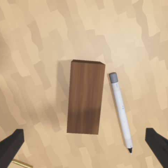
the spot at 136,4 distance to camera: 21.6 centimeters.
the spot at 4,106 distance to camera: 24.1 centimeters.
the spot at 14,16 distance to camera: 21.6 centimeters.
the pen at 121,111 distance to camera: 23.5 centimeters.
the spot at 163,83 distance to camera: 23.9 centimeters.
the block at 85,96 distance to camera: 18.4 centimeters.
